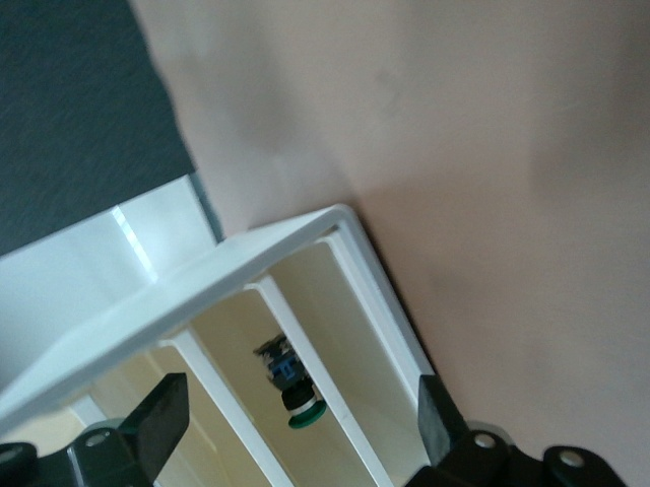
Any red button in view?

no

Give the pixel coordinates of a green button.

296,391

